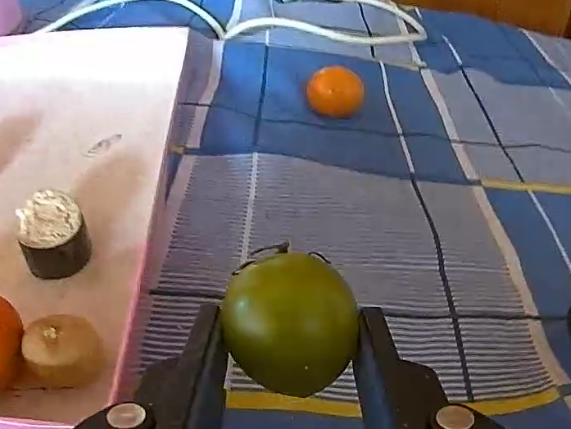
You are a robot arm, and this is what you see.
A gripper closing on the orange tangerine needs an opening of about 4.2 cm.
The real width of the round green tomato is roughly 3.3 cm.
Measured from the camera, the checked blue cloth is 27.3 cm away.
